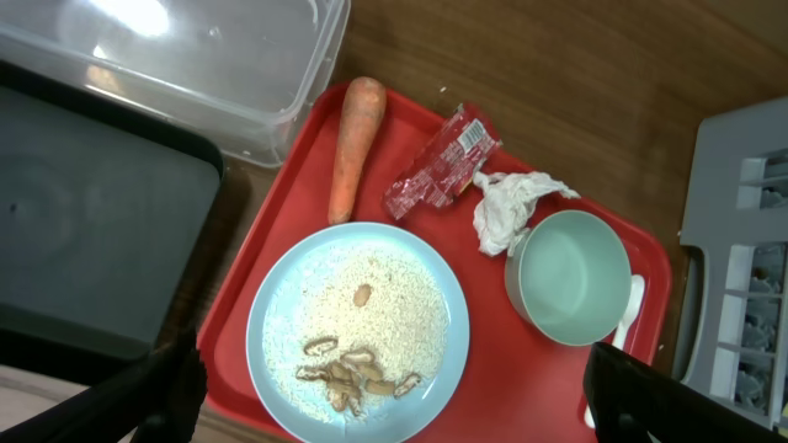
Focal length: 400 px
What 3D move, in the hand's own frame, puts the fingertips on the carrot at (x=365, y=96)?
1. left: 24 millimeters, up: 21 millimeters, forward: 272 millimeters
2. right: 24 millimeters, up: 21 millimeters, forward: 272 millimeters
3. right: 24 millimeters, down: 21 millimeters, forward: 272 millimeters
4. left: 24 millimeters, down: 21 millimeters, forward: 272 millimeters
1

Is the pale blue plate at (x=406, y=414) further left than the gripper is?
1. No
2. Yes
1

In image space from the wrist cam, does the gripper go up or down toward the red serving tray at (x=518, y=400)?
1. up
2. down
2

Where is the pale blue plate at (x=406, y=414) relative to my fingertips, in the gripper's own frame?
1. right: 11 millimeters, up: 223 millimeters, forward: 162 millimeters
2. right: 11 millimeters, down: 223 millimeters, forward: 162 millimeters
2

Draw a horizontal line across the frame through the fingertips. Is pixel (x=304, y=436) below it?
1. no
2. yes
2

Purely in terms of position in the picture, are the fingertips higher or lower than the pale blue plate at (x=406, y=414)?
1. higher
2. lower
1

